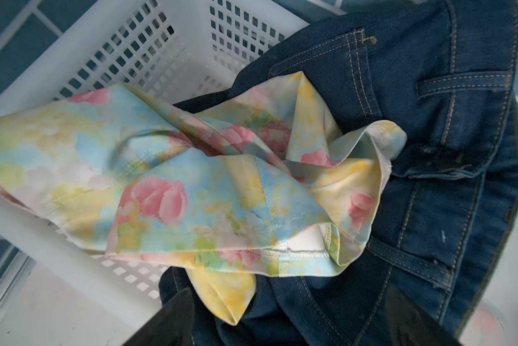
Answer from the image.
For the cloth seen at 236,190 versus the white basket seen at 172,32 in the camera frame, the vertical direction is down.
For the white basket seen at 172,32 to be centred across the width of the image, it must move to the right.
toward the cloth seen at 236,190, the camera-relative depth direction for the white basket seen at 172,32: closer
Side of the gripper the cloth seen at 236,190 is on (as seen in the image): left
